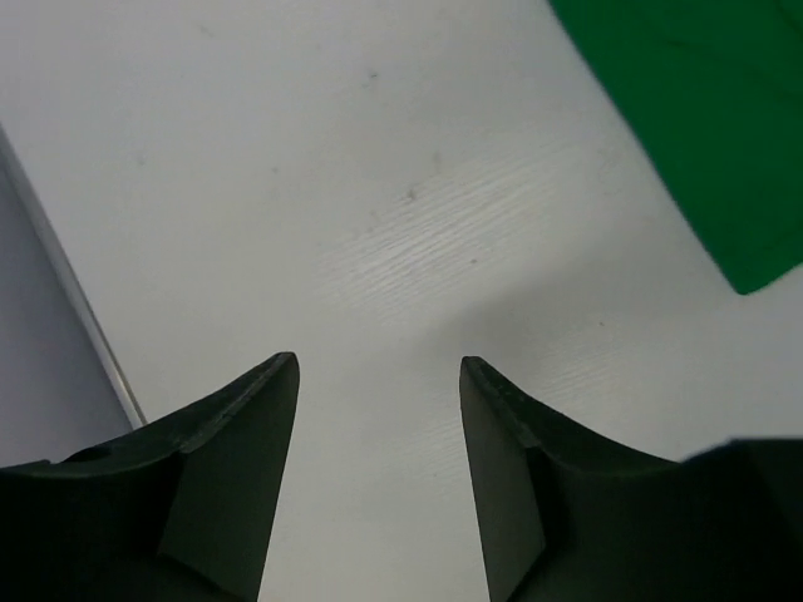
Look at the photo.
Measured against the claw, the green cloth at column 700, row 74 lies right.
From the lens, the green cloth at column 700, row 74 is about 29 centimeters away.
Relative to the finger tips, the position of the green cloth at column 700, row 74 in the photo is higher.
